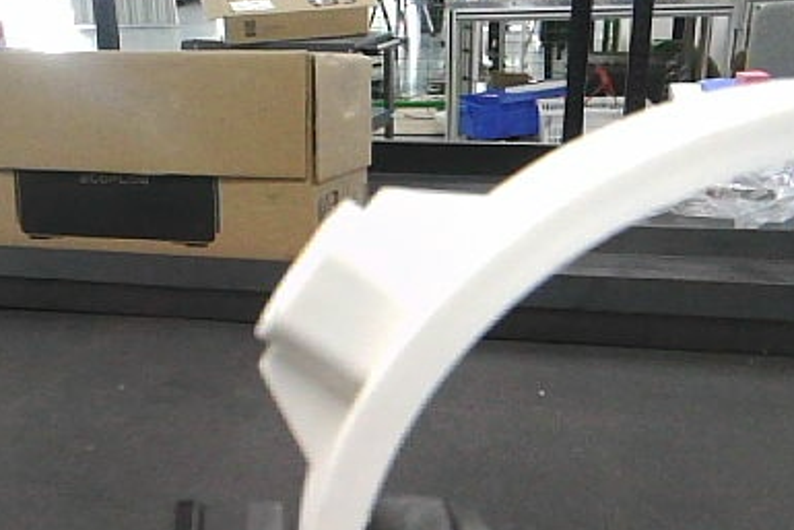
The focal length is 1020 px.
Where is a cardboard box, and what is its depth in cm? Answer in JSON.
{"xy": [147, 147], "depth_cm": 107.1}
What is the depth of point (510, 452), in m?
0.831
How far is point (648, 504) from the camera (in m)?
0.755
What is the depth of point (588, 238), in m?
0.089
